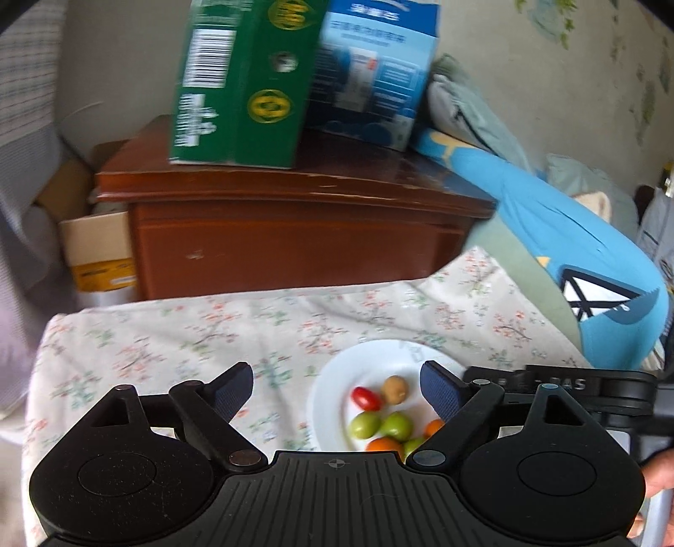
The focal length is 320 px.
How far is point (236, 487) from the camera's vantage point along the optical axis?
0.049m

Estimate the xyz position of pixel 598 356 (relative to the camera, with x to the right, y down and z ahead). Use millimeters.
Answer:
(306, 77, 270)

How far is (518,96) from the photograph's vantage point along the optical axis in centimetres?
71.5

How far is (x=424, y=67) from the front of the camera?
0.419m

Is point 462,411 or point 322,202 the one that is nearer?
point 462,411

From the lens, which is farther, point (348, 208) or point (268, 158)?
point (348, 208)

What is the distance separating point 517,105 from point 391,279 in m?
0.790

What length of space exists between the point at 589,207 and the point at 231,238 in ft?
1.994

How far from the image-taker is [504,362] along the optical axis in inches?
14.98

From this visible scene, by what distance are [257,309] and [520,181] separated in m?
0.391

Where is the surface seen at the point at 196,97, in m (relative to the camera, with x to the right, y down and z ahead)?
(-0.116, -0.159, 0.203)

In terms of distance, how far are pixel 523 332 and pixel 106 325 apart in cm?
50.7

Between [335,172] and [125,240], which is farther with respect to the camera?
[125,240]

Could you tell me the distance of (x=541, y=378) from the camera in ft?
0.477

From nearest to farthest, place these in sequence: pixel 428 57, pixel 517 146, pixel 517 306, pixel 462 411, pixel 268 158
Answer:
1. pixel 462 411
2. pixel 268 158
3. pixel 517 306
4. pixel 428 57
5. pixel 517 146

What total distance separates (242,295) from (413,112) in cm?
40.9

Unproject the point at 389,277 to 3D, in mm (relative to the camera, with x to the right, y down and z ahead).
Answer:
(73, -19, 441)

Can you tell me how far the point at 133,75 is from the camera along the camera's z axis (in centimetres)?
41.8

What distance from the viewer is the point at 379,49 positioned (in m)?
0.406

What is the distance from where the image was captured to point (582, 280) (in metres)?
0.294

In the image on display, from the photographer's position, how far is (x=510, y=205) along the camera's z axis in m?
0.386

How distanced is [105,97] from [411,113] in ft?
2.006

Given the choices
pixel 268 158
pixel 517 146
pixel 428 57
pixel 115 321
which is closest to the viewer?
pixel 268 158
